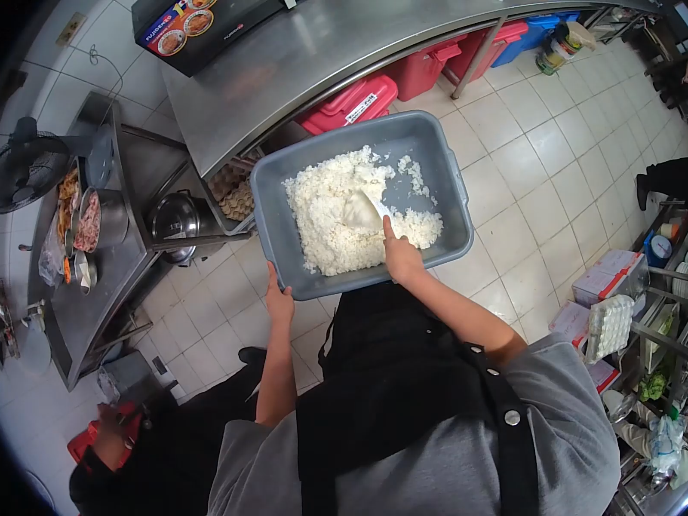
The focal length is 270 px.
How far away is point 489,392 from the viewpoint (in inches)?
7.57

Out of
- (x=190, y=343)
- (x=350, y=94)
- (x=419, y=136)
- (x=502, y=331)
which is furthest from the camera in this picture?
(x=190, y=343)

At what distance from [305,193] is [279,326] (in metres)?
0.371

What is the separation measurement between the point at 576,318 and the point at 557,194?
0.760 metres

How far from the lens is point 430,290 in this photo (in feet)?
1.398

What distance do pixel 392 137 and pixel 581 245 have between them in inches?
57.86

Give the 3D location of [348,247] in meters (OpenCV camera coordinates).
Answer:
(0.012, -0.029, 0.706)

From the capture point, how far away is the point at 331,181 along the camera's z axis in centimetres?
68.8

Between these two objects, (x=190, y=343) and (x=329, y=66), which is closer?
(x=329, y=66)

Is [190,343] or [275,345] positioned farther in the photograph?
[190,343]

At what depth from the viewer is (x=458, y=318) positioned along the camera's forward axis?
0.372 meters

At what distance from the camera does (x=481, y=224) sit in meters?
1.262

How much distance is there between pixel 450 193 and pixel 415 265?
26.1 centimetres

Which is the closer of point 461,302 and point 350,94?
point 461,302

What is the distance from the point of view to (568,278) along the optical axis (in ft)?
3.933

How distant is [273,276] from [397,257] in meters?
0.301

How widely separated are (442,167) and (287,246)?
18.09 inches

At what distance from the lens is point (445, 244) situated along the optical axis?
0.676 metres

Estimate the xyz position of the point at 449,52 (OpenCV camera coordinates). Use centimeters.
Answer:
(36.6, -76.5, 69.7)

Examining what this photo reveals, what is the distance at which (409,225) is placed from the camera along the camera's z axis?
69.9 centimetres

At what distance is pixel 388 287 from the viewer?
59.0cm

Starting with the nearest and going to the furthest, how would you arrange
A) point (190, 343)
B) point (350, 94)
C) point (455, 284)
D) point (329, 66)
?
point (329, 66) < point (350, 94) < point (455, 284) < point (190, 343)

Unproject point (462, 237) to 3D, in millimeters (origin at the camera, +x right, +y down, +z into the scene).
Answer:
(284, -48, 589)
